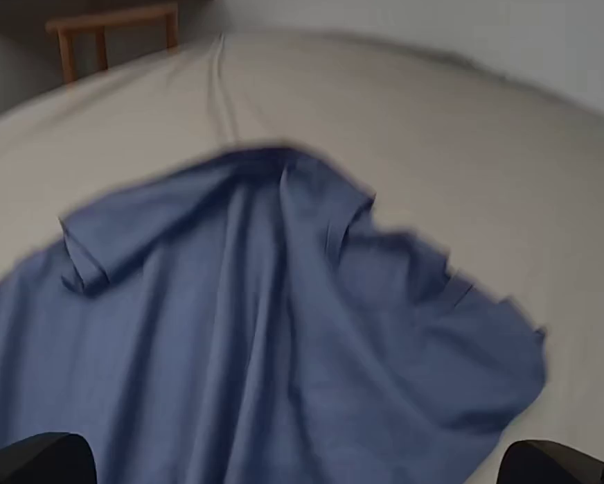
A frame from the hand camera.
Q: What's the camera's distance to the spot at (385,132)? [meters]
A: 0.600
Q: Please tell me whether the spot at (34,342) or the spot at (18,42) is farther from the camera.
A: spot at (18,42)
Q: Now find how far the spot at (18,42) is from the spot at (555,435). [meters]
A: 2.223
Q: The spot at (298,430) — depth? [meters]
A: 0.219
Q: Estimate the camera's range to the spot at (261,461). [meters]
A: 0.199
Q: How far would I have to move to get from the spot at (34,342) to the spot at (298,430) in a straight line? [meters]
A: 0.209
